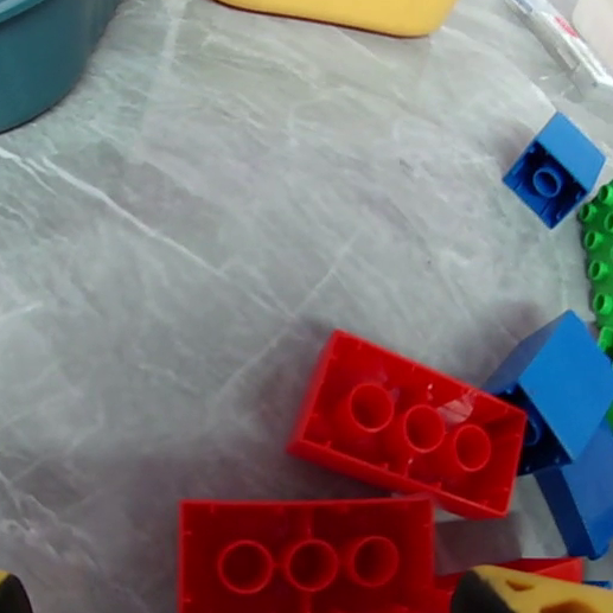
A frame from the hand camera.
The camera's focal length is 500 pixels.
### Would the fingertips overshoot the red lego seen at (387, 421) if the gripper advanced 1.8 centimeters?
No

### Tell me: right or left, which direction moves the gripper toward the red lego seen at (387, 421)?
Right

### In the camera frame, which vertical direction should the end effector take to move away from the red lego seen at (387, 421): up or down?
Down

